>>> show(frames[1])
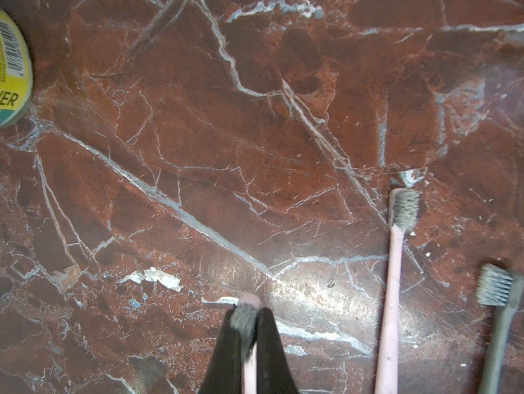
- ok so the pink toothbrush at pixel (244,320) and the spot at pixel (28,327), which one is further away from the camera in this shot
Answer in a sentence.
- The spot at pixel (28,327) is deeper.
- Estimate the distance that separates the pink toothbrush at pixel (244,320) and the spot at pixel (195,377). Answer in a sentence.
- The distance is about 0.148 metres.
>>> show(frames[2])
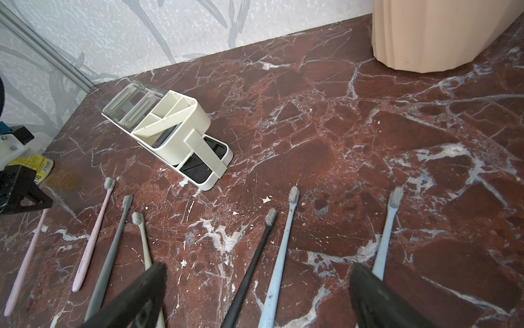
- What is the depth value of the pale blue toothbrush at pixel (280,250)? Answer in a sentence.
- I'd estimate 0.225 metres.
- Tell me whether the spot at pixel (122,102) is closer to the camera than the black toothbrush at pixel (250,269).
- no
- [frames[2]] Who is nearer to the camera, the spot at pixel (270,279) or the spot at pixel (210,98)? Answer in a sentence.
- The spot at pixel (270,279) is nearer.
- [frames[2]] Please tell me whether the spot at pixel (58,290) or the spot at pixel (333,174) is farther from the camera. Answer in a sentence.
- My answer is the spot at pixel (58,290).
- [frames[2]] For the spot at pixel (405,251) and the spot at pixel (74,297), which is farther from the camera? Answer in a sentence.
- The farther one is the spot at pixel (74,297).
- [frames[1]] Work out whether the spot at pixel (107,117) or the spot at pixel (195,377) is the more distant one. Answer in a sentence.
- The spot at pixel (195,377) is deeper.
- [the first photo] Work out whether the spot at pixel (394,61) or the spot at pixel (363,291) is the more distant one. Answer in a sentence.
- I'd go with the spot at pixel (363,291).
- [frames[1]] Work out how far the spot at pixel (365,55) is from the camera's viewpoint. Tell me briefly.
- Estimated at 0.126 metres.
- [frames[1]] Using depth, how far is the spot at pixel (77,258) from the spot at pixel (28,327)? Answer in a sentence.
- I get 0.101 metres.
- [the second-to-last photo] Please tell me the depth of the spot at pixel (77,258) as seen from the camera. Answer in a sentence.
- It's 0.178 metres away.
